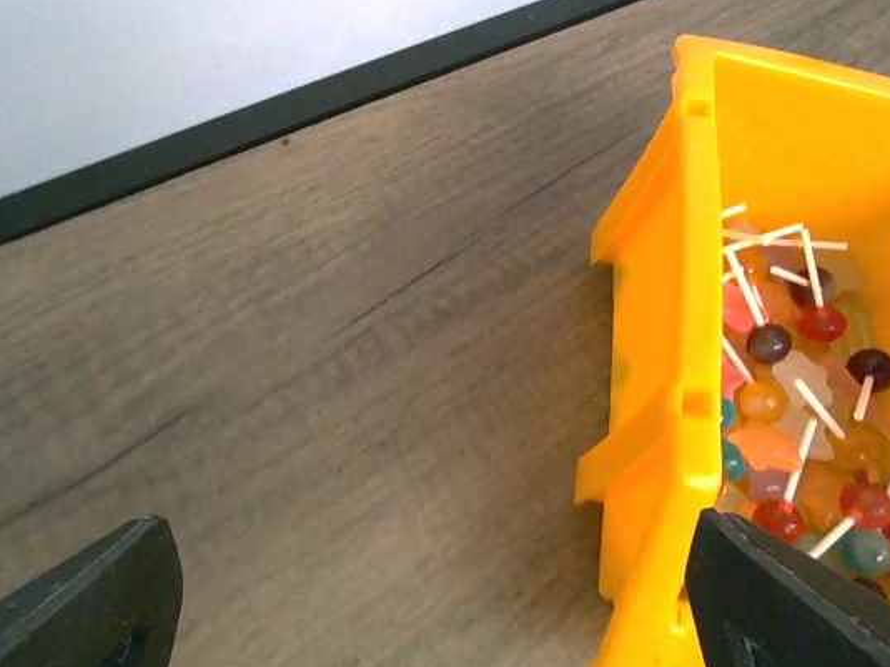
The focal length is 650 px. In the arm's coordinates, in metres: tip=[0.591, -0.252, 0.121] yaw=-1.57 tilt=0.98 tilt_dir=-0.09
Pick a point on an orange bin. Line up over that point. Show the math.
Orange bin: at (832, 147)
Going straight down, the gripper lands at: (391, 628)
Gap right in the picture ≈ 0.136 m
Gap up in the picture ≈ 0.135 m
Picture right, in the arm's axes = (cos(yaw), sin(yaw)) = (cos(-1.57), sin(-1.57)) = (0.001, -1.000)
Picture up, in the arm's axes = (-sin(yaw), cos(yaw)) = (1.000, 0.001)
Move = gap right · picture right + gap up · picture up = 0.136 · (0.001, -1.000) + 0.135 · (1.000, 0.001) = (0.135, -0.136) m
Goal = tip + move = (0.591, -0.252) + (0.135, -0.136) = (0.726, -0.388) m
Length of the move = √(0.135² + (-0.136)²) = 0.192 m
Already lined up (within 0.02 m)? 0.192 ≥ 0.02, so no
